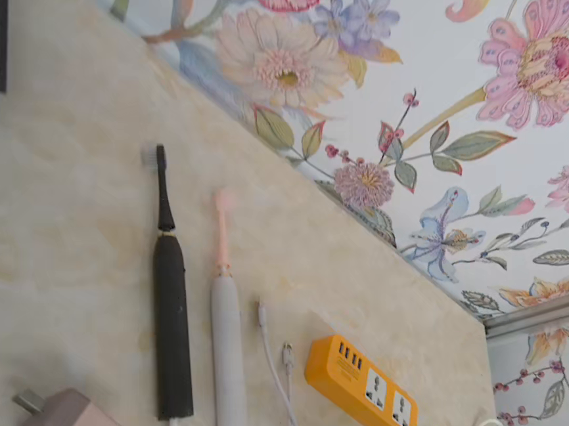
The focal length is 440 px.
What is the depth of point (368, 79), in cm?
47.8
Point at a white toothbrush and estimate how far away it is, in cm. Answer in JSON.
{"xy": [228, 362], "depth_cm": 36.3}
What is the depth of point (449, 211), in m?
0.653
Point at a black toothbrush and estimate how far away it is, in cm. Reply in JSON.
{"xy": [173, 314], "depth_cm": 33.5}
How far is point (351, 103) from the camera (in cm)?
50.3
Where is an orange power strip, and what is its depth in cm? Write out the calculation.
Pixel: (359, 386)
Edges: (346, 413), (380, 369)
Size in the image = √((380 − 346)² + (413 − 369)²) = 56 px
Real size ≈ 5.8 cm
Distance from the camera = focal length × real size / size in the image = 440 × 5.8 / 56 = 45.6 cm
